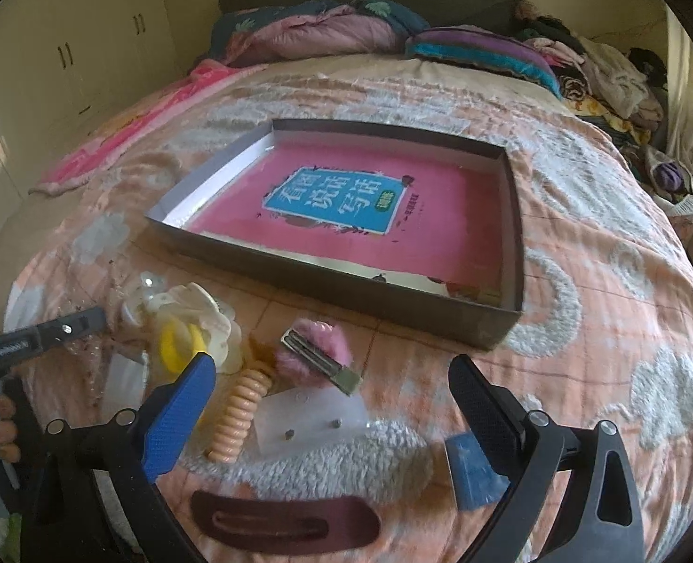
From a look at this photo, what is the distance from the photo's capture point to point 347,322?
7.13 inches

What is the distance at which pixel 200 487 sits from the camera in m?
0.120

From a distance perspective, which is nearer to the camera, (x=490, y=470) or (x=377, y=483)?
(x=490, y=470)

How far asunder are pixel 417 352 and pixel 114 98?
270.1 cm

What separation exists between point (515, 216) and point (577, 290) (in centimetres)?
8.0

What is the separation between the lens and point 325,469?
13.1cm

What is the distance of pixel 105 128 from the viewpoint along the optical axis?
743 mm

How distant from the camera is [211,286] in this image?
0.205 metres

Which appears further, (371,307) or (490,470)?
(371,307)

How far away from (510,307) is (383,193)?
0.156 metres

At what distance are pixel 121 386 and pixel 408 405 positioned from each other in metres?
0.186

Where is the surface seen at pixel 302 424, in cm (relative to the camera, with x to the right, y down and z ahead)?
(-2.4, 8.0, 14.5)

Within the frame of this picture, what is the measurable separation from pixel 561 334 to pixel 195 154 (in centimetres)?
48.5

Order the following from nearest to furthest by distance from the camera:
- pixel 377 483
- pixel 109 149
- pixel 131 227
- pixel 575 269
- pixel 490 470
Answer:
pixel 490 470, pixel 377 483, pixel 575 269, pixel 131 227, pixel 109 149

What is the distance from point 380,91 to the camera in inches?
19.32

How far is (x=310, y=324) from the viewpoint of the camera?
0.146 meters

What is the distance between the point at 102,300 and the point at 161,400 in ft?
0.710

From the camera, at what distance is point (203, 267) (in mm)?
217

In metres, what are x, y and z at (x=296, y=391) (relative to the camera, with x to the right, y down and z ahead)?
(-0.028, 0.064, 0.157)

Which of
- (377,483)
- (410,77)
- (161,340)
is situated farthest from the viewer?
(410,77)

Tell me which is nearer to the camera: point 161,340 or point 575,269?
point 161,340

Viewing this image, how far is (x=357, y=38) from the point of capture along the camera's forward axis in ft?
2.929

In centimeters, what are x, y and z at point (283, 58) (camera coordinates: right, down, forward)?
(-26.7, -99.9, 98.7)
